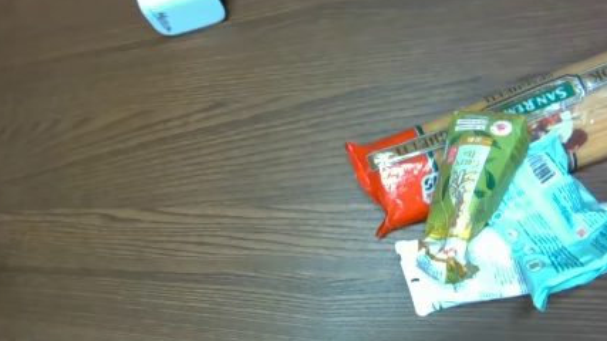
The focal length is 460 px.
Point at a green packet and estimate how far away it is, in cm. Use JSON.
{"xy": [486, 145], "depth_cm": 34.1}
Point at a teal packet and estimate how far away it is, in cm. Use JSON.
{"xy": [569, 239], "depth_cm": 33.4}
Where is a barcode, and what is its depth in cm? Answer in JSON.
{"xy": [540, 164], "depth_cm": 35.6}
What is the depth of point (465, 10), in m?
0.445
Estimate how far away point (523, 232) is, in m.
0.351
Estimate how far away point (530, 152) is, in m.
0.362
